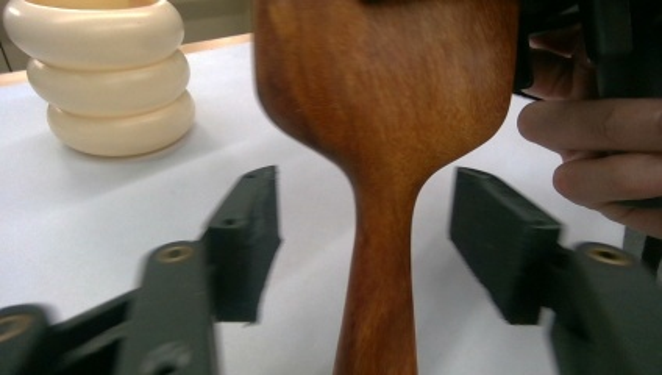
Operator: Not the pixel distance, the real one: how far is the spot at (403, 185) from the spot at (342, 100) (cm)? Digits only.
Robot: 2.5
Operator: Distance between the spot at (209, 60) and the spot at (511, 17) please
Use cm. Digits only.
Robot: 43.1
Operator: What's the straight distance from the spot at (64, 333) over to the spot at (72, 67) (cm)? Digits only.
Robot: 21.6
